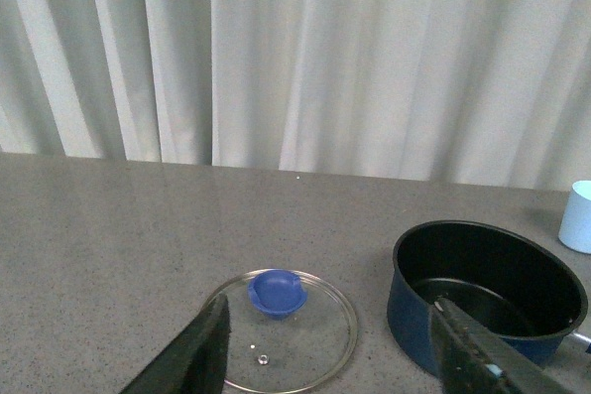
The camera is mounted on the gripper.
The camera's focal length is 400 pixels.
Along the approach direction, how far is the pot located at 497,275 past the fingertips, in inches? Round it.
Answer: 11 inches
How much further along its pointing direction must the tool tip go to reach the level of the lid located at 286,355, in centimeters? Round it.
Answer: 19 centimeters
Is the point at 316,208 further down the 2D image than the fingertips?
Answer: No
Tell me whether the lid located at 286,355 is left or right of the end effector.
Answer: Left
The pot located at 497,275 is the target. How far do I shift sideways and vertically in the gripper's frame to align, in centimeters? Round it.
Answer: 23 centimeters right / 20 centimeters down
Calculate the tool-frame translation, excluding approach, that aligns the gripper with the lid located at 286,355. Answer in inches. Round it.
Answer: 1 inch left / 9 inches down
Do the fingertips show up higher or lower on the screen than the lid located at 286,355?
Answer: Higher
